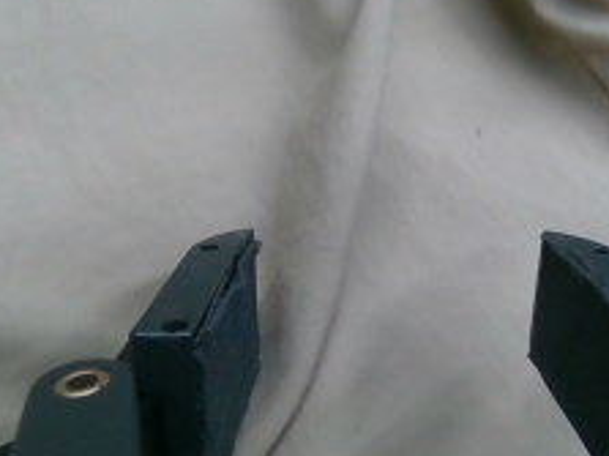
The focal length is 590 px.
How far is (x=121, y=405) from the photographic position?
0.211 feet

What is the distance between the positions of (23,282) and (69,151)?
34 millimetres

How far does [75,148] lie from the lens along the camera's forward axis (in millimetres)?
150

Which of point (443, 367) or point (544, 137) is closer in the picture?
point (443, 367)

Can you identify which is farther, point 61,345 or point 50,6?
point 50,6

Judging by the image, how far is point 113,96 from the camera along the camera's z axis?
0.16 metres

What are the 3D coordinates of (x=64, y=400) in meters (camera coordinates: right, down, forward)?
(-0.026, 0.019, 0.066)

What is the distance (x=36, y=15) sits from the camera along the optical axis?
0.530 ft

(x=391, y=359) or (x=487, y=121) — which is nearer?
(x=391, y=359)

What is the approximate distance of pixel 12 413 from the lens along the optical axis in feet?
0.38

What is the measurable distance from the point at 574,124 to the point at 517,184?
37 millimetres

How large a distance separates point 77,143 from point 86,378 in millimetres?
95

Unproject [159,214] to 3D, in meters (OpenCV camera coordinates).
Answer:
(-0.035, -0.003, 0.148)

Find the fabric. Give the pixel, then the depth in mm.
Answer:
(34, 121), 152 mm

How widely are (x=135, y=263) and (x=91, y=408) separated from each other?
0.263ft

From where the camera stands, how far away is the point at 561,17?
0.19 m

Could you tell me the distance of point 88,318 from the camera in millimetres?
130

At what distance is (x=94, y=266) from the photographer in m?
0.14
